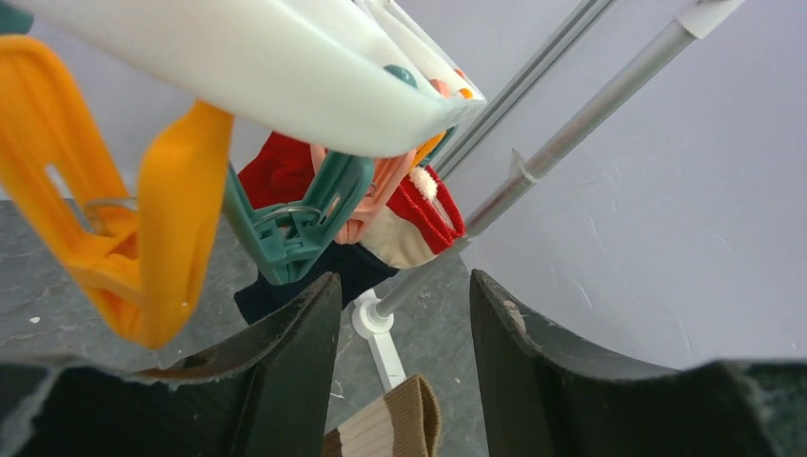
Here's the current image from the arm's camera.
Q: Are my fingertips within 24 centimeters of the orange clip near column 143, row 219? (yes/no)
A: yes
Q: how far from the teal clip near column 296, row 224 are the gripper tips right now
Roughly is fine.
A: 6 centimeters.
